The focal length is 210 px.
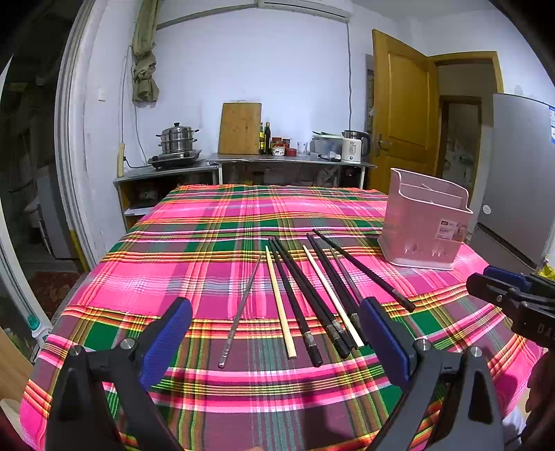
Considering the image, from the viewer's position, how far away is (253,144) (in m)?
1.55

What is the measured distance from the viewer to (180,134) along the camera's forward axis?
1.22 metres

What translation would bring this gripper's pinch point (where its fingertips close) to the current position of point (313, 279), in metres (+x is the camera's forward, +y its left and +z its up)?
(0.139, -0.050, -0.018)

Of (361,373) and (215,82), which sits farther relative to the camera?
(215,82)

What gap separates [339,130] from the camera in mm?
1665

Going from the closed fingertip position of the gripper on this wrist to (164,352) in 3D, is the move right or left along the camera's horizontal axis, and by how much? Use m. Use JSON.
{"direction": "left", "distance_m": 0.043}

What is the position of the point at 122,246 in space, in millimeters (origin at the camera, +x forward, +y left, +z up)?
(318, 277, -14)

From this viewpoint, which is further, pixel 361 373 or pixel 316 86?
pixel 316 86

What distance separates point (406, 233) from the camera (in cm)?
27.9

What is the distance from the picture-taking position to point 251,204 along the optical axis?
1.681ft

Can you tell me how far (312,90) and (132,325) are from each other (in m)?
1.93

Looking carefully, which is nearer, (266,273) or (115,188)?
(266,273)

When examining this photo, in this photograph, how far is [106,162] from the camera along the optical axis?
95.4cm

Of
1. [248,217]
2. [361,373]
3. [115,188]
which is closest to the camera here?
[361,373]

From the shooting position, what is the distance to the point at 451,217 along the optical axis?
245mm

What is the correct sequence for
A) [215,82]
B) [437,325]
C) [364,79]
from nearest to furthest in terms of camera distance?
1. [437,325]
2. [215,82]
3. [364,79]

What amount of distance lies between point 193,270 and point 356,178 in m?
1.59

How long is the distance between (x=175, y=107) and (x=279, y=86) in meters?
0.87

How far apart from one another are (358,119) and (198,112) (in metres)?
1.39

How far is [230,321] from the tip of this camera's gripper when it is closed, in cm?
10.0

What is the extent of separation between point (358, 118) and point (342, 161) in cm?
68.8

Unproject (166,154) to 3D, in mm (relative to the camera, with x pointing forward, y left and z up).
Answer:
(1194, 702, 552)

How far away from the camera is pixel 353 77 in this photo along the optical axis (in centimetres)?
143.6

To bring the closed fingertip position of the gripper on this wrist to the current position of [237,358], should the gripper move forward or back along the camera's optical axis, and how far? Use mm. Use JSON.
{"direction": "forward", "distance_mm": 35}

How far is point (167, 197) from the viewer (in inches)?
23.03

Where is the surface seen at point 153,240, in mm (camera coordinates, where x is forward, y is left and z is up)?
(345, 219, -4)

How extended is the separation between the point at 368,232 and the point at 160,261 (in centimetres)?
38.4
